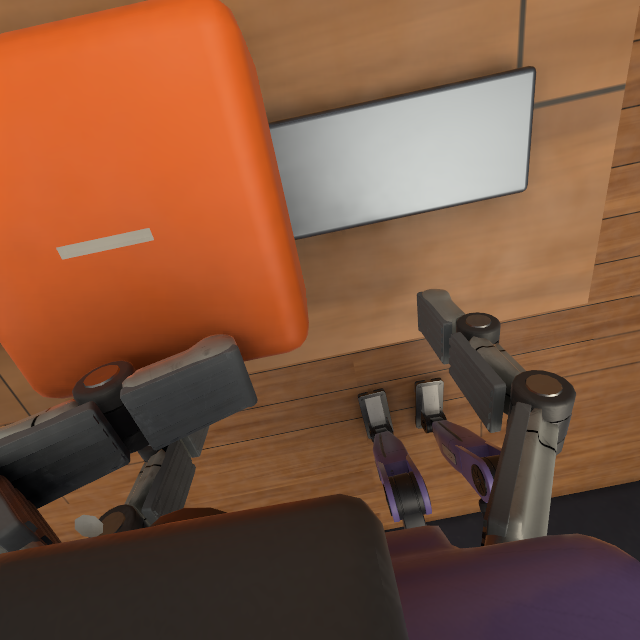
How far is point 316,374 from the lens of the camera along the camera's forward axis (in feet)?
3.772

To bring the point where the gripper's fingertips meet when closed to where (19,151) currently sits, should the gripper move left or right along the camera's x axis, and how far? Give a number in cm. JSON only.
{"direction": "left", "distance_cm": 5.9}

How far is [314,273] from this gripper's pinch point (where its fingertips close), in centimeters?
4.6

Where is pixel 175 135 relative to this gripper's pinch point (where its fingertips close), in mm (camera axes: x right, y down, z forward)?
(-24, -52, -78)

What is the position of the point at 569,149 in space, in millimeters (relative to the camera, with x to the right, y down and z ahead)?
(121, -83, 164)

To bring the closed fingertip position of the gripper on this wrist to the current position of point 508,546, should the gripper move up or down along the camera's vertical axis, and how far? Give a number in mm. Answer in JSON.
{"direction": "down", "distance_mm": 16}

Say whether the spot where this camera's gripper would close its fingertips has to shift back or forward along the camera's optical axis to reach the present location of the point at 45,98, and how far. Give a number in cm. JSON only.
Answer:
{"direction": "back", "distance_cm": 8.2}

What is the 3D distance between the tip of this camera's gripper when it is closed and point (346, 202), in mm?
67

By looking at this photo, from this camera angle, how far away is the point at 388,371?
45.92 inches

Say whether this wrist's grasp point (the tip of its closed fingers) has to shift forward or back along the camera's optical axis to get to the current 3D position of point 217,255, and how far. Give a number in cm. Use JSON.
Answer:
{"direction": "back", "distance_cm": 6.5}

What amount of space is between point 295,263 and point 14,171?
6.9 cm

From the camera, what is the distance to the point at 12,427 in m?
0.077

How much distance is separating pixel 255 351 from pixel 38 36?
0.275ft

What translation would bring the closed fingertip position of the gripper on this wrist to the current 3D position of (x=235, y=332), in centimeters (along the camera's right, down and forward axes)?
(-1.7, -0.7, -5.5)

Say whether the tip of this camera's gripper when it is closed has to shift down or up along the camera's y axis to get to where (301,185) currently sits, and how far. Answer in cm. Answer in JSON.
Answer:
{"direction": "up", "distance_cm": 7.0}

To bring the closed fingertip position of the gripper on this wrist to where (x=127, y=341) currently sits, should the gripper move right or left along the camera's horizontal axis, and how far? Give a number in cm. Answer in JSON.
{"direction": "left", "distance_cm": 4.7}

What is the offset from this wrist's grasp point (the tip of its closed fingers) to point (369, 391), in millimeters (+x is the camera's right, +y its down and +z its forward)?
(184, 243, 1044)

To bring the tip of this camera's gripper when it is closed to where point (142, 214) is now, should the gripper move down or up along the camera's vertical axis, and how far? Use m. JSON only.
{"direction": "up", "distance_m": 0.036}

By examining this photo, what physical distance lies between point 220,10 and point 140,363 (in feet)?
0.292

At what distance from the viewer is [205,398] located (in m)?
0.091
